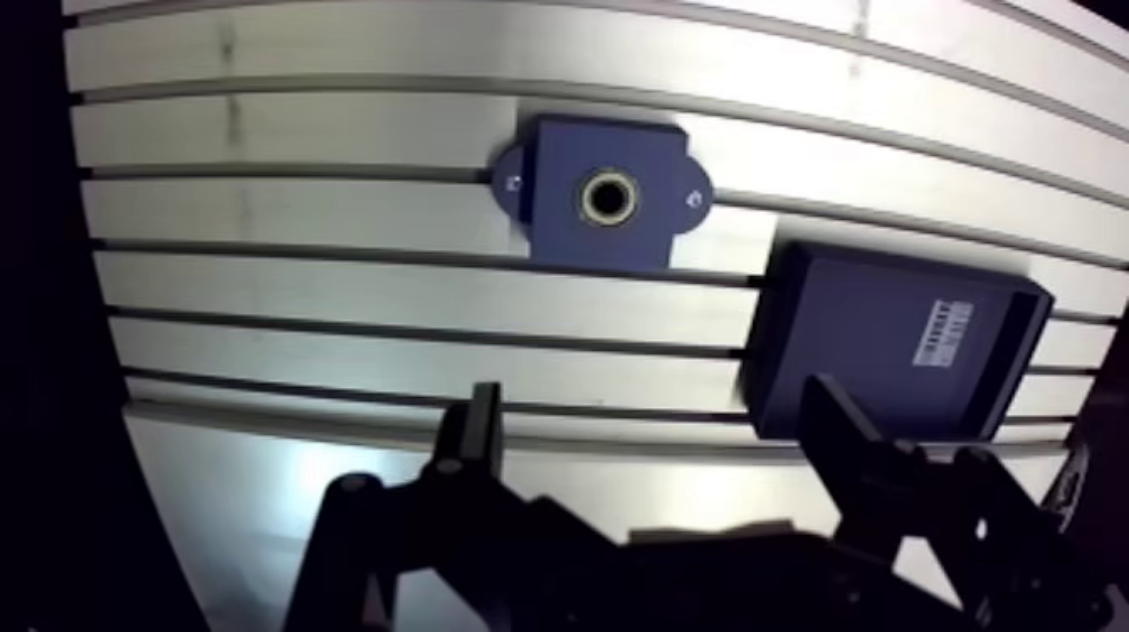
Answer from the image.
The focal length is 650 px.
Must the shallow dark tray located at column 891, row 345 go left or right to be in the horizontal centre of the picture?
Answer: left
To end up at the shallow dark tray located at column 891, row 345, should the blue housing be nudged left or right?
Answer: right
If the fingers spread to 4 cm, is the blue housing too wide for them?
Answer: yes
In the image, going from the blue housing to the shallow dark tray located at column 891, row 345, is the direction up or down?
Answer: down
